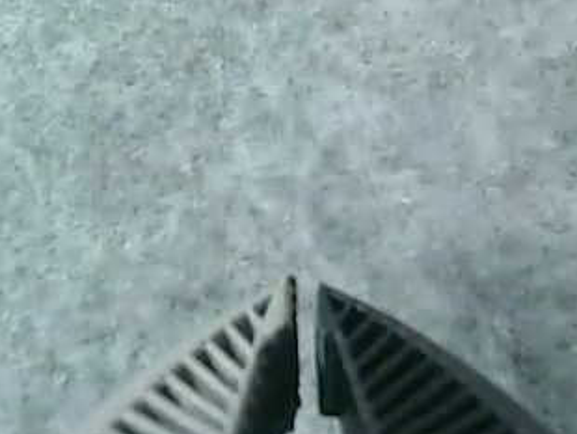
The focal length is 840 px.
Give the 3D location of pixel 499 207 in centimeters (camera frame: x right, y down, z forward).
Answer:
(4.3, -0.2, 16.7)

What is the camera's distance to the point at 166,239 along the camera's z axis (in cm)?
18.6

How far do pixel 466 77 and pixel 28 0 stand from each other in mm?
108

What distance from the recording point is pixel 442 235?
0.169 metres

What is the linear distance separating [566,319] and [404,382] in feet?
0.213

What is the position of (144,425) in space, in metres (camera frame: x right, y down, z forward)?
(-0.016, 0.023, 0.097)

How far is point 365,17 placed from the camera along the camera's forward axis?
0.602ft

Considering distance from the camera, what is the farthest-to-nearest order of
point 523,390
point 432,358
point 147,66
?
point 147,66
point 523,390
point 432,358

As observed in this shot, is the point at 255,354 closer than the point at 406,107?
Yes

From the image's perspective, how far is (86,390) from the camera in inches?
7.14

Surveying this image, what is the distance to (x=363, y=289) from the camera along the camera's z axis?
0.560ft

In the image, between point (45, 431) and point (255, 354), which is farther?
point (45, 431)

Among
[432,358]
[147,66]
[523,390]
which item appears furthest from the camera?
[147,66]

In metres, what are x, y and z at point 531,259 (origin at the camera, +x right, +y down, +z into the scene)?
(0.048, 0.009, 0.162)

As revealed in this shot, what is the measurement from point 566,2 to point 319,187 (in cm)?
6.7

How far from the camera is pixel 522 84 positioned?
0.565 ft

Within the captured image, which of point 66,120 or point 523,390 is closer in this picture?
point 523,390

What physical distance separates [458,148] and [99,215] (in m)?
0.080

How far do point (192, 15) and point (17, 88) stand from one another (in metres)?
0.046

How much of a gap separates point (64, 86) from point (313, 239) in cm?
7.3

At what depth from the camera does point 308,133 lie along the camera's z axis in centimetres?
18.2

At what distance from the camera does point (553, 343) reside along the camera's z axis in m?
0.157

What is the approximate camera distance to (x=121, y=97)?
0.646 feet
